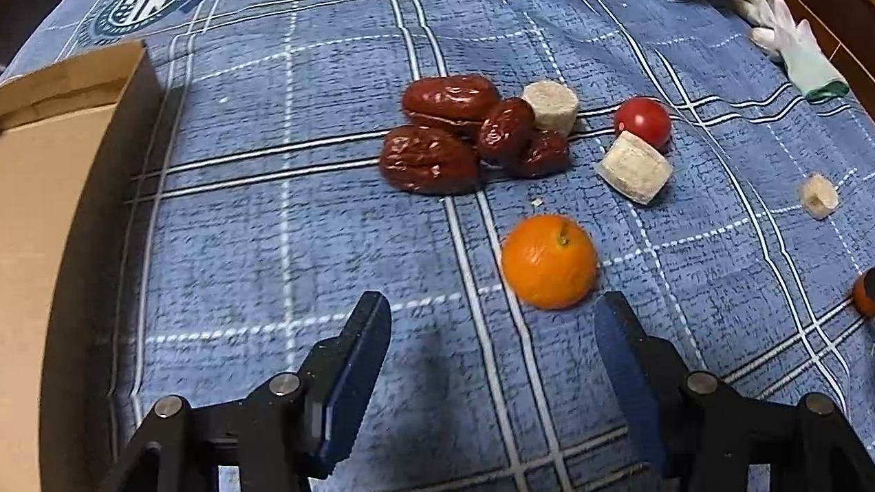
Side to side, the width of the orange near (x=547, y=261) is about 3 cm.
Side to side, the width of the date near (x=421, y=158) is about 3 cm.
The depth of the date near (x=421, y=158) is 17 cm.
